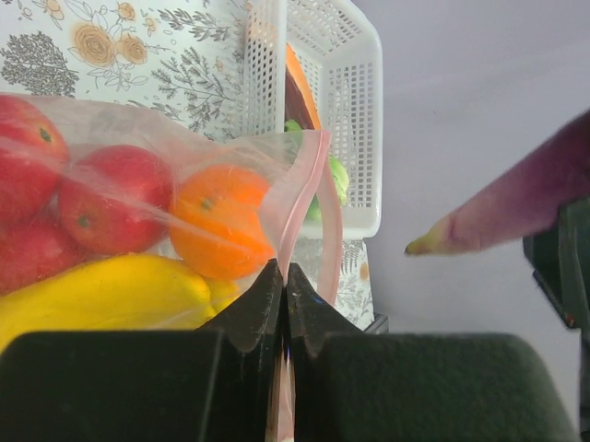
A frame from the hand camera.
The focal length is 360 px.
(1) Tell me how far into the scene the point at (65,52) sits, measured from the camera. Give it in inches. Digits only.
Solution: 13.0
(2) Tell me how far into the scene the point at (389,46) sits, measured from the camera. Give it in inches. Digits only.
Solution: 27.9
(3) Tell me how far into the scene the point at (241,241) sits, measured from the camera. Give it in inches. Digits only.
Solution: 9.6
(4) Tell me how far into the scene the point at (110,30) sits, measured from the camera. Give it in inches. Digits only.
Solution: 14.3
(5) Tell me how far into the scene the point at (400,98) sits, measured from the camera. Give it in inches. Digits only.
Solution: 28.2
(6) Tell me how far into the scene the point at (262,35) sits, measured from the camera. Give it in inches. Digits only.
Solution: 17.6
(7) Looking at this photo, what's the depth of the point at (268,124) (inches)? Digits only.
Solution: 16.6
